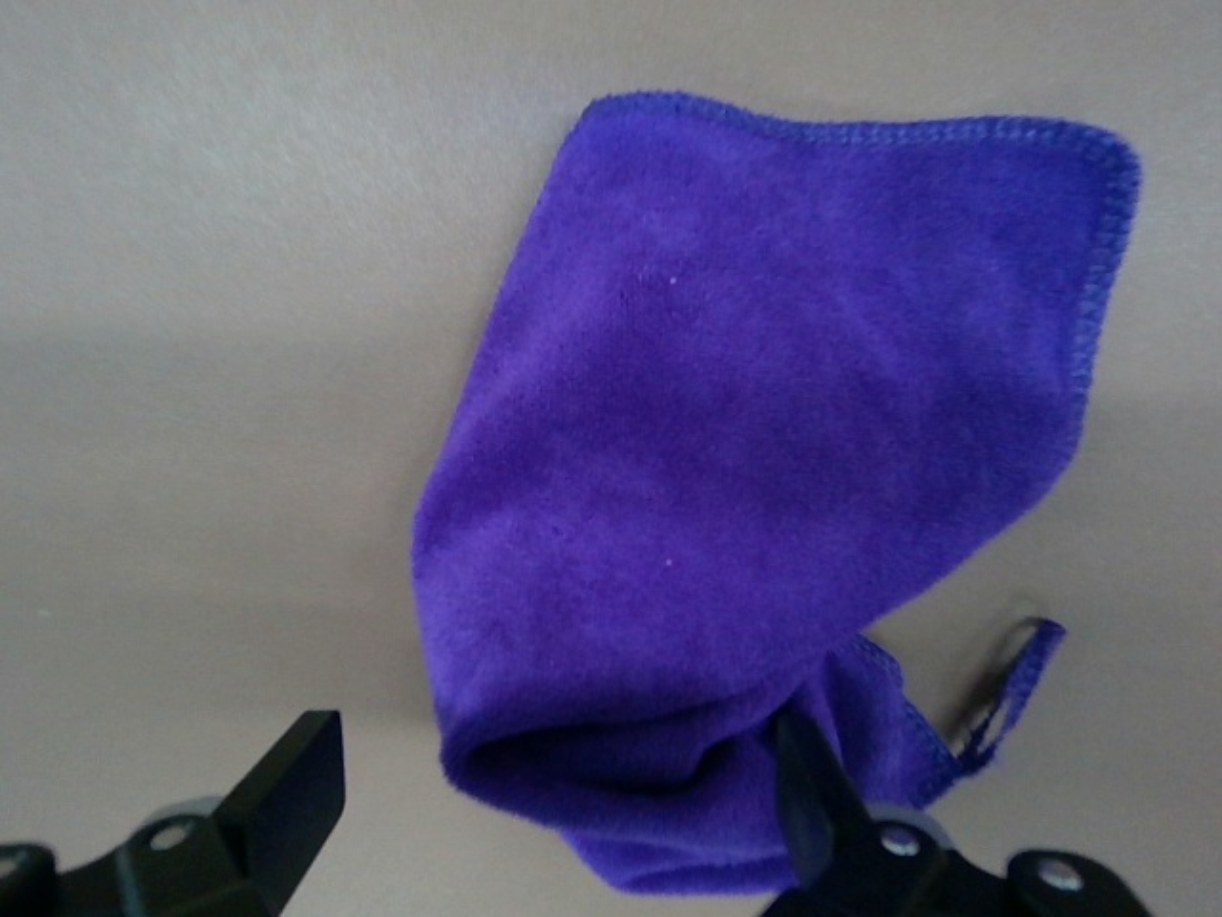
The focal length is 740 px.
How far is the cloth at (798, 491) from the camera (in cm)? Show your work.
Real span ≈ 13.1 cm
Edges: (461, 401), (984, 542)
Apparent span = √((984 - 461)² + (542 - 401)²) = 542 px
Distance from the camera = focal length × real span / apparent span = 740 × 13.1 / 542 = 17.9 cm
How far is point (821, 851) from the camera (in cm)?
11.5
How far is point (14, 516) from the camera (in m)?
0.21
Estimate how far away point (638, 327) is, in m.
0.16
